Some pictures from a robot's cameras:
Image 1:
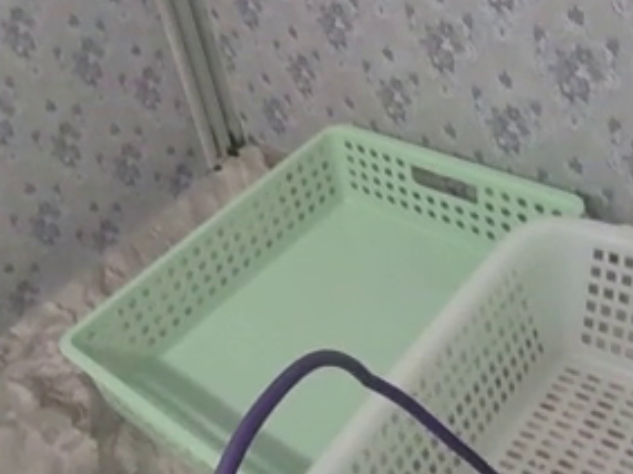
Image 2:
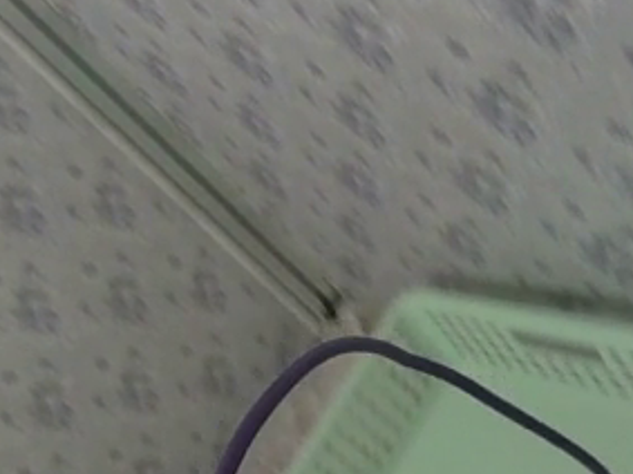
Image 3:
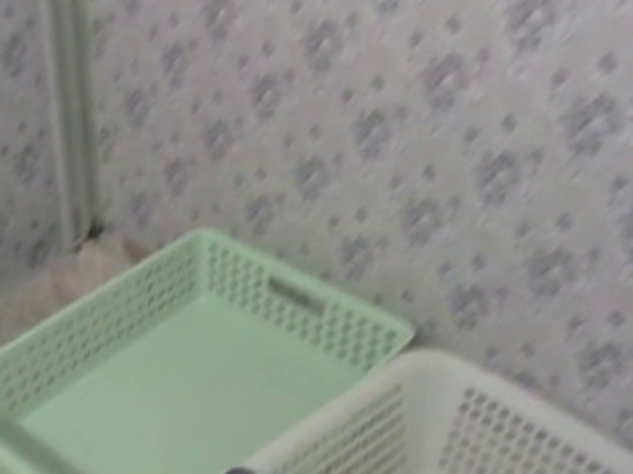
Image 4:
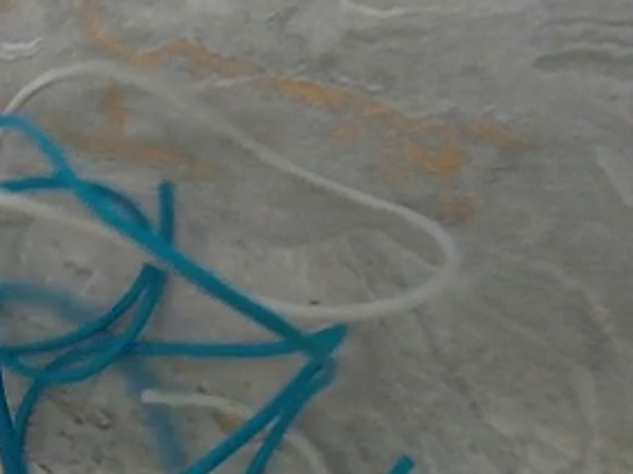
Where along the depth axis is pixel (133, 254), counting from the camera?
~13.6 cm
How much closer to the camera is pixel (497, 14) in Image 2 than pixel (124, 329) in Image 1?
28.4 cm
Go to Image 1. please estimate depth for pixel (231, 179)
~94.3 cm
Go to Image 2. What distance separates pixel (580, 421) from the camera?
~60.2 cm
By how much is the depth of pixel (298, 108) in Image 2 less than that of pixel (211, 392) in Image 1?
10.1 cm
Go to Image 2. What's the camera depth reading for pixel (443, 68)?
~48.0 cm
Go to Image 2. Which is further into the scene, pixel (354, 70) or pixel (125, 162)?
Pixel (125, 162)
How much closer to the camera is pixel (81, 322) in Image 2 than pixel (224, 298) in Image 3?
15.0 cm
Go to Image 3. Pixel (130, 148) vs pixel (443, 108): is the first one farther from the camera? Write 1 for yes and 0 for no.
1
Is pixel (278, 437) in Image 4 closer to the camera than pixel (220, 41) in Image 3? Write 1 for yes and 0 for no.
1
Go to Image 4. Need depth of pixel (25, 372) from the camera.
~14.1 cm
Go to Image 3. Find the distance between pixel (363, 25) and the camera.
~73.0 cm
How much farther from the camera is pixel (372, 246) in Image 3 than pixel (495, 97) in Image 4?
70.3 cm
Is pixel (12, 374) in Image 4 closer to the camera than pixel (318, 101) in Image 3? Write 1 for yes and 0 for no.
1
